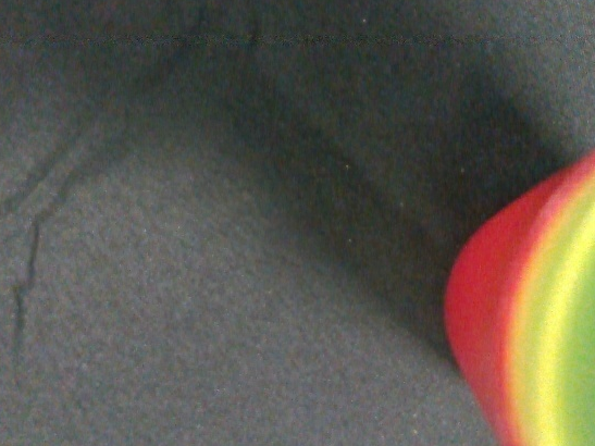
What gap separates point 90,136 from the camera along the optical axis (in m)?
0.18

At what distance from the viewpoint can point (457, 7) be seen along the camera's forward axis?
6.96 inches

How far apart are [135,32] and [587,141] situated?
12.4 cm

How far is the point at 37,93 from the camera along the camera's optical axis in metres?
0.18

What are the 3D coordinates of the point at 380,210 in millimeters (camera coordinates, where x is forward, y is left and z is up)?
(177, -22, 3)

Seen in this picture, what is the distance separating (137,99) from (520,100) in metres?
0.10

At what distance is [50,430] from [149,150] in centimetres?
8.0

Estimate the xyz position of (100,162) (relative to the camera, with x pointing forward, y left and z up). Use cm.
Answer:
(17.8, 5.3, 1.6)

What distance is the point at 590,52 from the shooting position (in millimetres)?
177

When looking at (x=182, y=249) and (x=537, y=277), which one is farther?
(x=182, y=249)

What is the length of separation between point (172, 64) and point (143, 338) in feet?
0.24

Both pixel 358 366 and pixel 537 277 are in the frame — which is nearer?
pixel 537 277

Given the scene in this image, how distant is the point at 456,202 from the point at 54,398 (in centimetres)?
12.0

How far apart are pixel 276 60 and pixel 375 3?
0.099 ft

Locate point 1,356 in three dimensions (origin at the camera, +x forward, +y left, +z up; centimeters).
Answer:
(17.8, 8.0, -3.6)

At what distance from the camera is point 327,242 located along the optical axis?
17.8 centimetres

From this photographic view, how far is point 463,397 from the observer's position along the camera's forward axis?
0.18 metres

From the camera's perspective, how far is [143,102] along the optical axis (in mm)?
178

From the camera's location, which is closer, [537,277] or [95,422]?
[537,277]

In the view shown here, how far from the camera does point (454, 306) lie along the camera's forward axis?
0.16 m

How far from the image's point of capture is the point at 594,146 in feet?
0.58
